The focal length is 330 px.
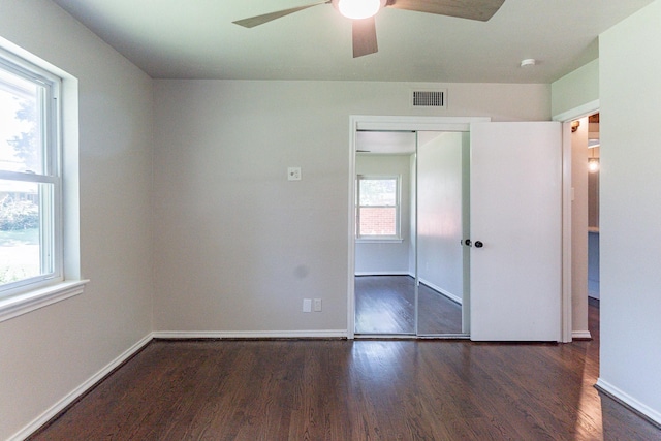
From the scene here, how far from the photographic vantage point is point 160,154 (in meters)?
3.06

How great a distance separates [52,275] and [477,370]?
2.99 meters

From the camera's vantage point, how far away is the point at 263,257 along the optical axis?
3.12 m

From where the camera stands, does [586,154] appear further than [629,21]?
Yes

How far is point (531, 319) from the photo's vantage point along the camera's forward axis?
3.02 m

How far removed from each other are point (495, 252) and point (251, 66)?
8.75 feet

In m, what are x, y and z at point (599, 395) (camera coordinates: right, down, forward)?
(1.76, 1.14, 2.19)

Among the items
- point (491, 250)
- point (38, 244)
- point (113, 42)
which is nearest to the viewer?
point (38, 244)

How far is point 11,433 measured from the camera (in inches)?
66.7

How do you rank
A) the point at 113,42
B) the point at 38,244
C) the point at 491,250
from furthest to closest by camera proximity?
1. the point at 491,250
2. the point at 113,42
3. the point at 38,244

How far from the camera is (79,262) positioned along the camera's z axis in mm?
2180

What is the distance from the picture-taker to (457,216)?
11.4 feet

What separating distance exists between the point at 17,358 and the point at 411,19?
291 cm

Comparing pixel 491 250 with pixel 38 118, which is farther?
pixel 491 250

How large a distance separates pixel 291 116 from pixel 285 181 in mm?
604

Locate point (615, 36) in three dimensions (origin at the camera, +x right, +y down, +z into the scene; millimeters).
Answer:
(1841, -1189, 2164)

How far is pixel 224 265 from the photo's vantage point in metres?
3.10

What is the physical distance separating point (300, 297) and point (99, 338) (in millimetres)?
1555

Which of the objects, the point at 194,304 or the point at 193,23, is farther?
the point at 194,304

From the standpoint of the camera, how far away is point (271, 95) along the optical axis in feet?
10.1

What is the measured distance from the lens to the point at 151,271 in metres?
3.06

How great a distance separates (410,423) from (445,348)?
119 centimetres

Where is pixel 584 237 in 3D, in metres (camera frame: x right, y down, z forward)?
(2.38, 0.16, 3.14)
